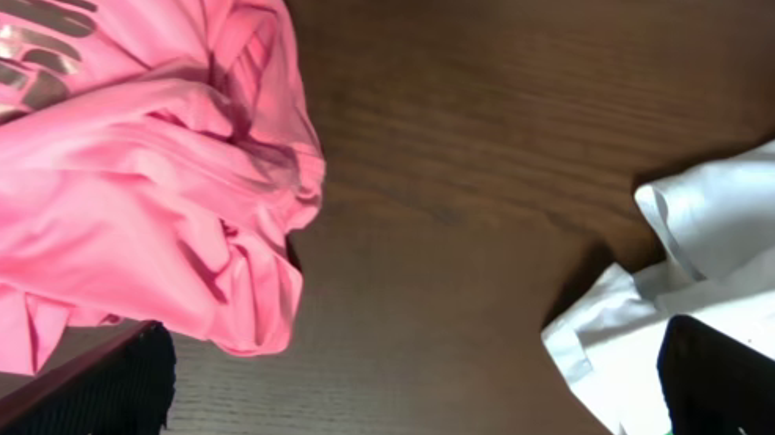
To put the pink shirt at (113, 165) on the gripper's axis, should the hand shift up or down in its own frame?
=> Move the gripper down.
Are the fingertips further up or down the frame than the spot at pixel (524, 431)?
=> In the frame, the fingertips appear further up.
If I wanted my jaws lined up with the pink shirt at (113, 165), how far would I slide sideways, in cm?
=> 13.7 cm left or so.
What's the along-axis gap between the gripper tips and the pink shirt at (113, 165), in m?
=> It's 0.143 m.
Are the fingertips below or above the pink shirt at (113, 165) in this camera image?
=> In the camera image, the fingertips are below the pink shirt at (113, 165).
